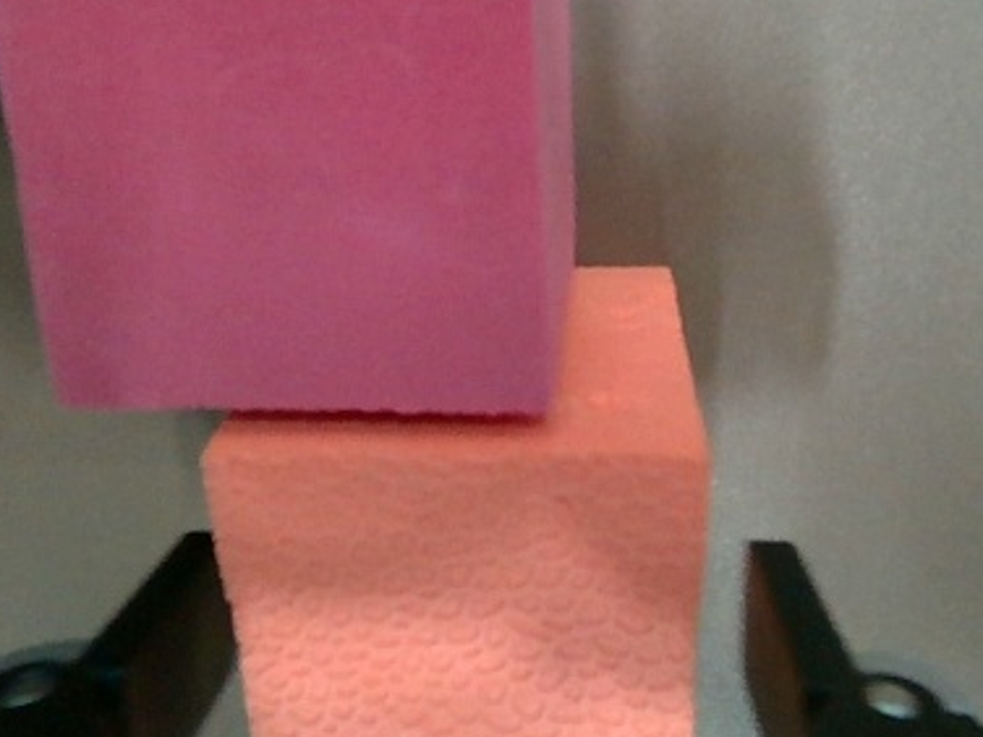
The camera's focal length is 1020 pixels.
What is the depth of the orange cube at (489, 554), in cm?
12.0
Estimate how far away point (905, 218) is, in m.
0.166
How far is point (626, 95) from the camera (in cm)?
16.3
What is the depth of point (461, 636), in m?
0.122
